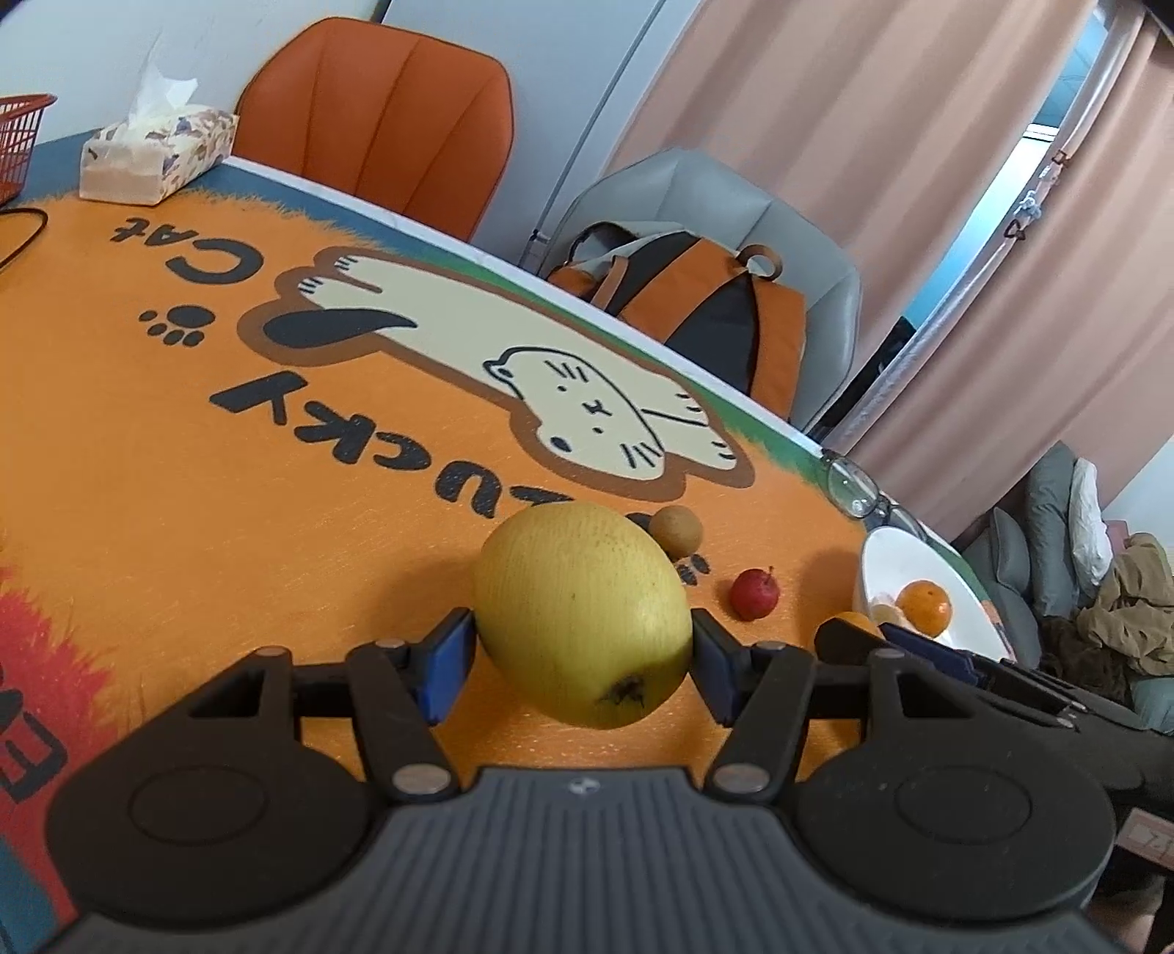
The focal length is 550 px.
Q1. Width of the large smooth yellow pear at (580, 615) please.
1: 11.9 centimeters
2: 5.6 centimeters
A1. 2: 5.6 centimeters

